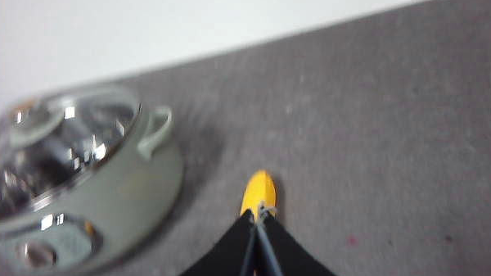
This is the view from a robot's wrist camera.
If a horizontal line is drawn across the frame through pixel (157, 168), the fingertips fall below it.
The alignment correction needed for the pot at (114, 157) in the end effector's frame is 0.156 m to the left and 0.083 m down.
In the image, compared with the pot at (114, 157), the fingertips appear lower.
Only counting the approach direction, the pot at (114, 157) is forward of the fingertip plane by 0.261 m.
